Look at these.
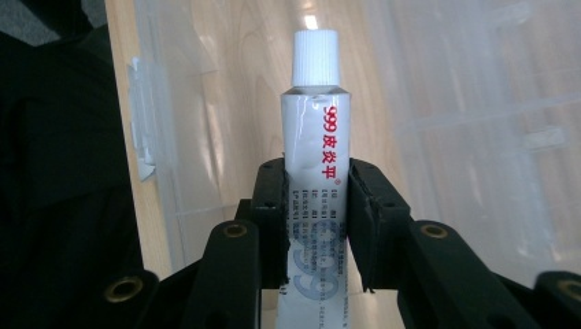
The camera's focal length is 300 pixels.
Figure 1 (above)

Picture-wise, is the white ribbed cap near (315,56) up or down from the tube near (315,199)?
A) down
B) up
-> B
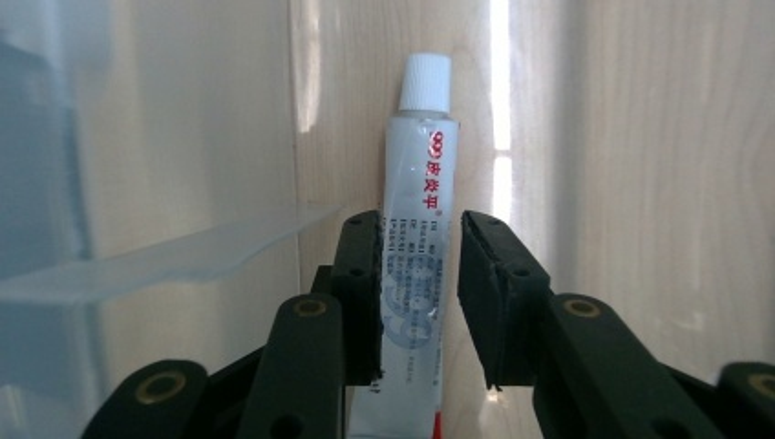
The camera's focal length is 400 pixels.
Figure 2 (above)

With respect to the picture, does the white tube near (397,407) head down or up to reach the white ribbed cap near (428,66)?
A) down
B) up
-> B
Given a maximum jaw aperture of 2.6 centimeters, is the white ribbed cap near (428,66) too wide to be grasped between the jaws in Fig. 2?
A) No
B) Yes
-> A
